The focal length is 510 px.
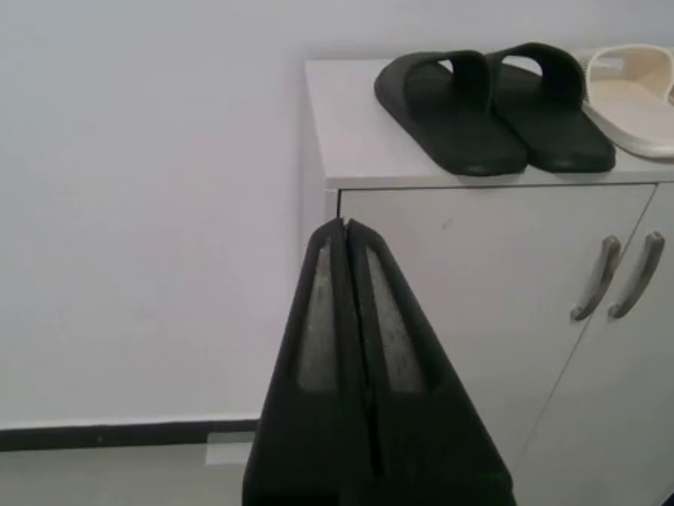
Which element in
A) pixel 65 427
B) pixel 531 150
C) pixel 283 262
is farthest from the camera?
pixel 65 427

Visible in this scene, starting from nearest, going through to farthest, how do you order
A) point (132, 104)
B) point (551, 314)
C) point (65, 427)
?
point (551, 314) < point (132, 104) < point (65, 427)

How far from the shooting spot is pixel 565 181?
0.370 m

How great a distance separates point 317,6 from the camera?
53.2 centimetres

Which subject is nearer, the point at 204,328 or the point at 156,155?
the point at 156,155

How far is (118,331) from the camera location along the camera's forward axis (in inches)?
29.37

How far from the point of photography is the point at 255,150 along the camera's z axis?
0.607m

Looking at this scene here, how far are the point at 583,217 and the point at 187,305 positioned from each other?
54.1 centimetres

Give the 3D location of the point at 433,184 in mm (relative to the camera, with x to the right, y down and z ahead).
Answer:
(66, -47, 353)

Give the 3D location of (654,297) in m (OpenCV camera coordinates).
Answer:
(0.282, 0.040, 0.463)

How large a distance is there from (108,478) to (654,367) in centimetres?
85.2

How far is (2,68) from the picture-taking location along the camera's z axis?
51.3cm

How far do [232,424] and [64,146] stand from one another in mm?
571

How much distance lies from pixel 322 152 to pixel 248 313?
17.48 inches

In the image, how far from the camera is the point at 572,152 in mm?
360

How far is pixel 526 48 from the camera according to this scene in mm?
420

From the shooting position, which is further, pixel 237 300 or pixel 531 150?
pixel 237 300

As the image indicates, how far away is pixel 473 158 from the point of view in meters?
0.347

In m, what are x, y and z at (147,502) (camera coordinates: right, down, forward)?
(-0.330, 0.434, 0.845)

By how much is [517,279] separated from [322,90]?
0.242 metres

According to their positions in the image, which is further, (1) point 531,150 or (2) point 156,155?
(2) point 156,155

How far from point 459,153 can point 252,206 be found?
1.164 ft

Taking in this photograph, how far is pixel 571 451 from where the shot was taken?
0.621m
